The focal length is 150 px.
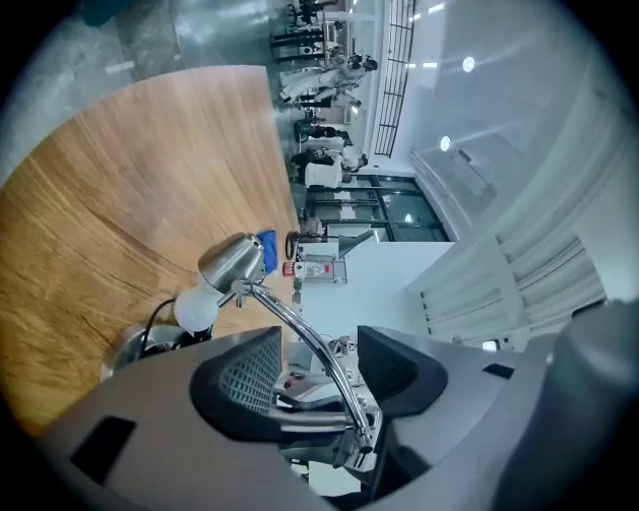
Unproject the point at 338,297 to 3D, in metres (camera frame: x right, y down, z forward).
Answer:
(0.379, 0.823, 2.945)

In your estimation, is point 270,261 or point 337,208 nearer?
point 270,261

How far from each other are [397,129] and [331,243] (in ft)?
18.499

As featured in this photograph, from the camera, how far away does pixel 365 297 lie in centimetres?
292.0

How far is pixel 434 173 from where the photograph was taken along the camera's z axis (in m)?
4.458

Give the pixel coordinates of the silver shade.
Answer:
(231, 263)

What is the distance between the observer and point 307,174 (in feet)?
7.832

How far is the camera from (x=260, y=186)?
47.4 centimetres

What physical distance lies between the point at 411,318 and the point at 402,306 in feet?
1.002

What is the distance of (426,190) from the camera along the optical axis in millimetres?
4790

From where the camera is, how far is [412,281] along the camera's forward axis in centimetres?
267.3

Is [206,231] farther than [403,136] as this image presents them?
No

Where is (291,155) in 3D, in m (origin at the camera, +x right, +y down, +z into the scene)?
(-0.575, -2.002, 2.738)

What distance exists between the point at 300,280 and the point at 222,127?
287.7 centimetres

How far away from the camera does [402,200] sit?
4813 millimetres

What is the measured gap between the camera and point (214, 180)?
0.268 metres

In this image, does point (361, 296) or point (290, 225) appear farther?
point (361, 296)

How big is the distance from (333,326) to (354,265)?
133.3 centimetres
